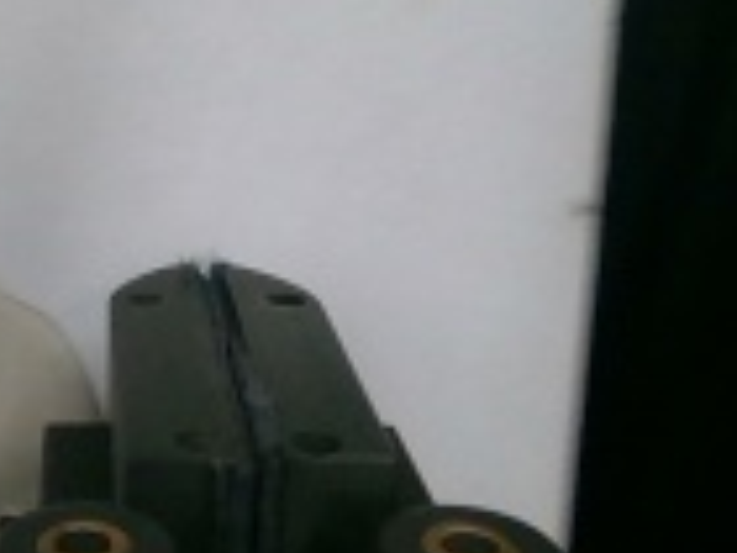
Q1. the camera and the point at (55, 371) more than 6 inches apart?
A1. No

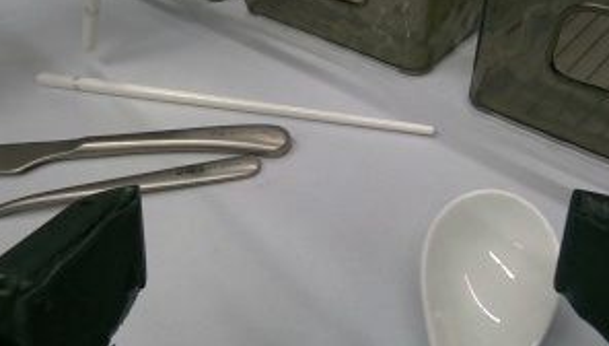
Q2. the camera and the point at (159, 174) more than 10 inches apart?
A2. No

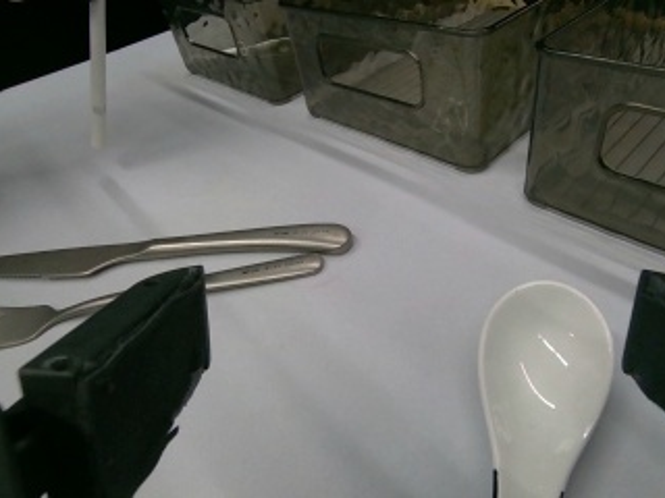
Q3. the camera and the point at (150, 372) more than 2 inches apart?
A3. Yes

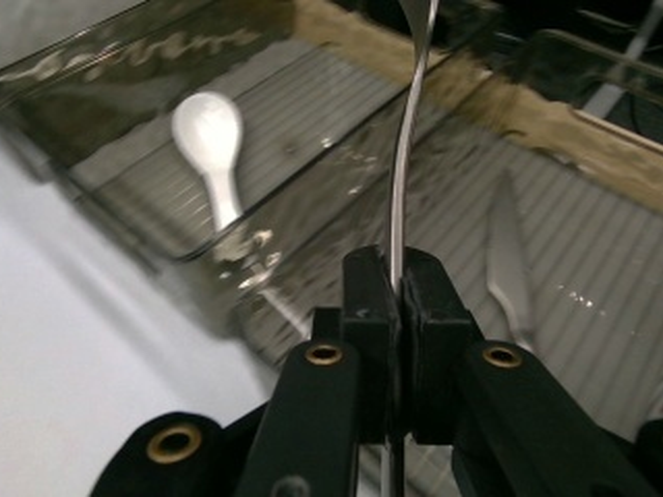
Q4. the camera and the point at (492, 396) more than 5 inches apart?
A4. No

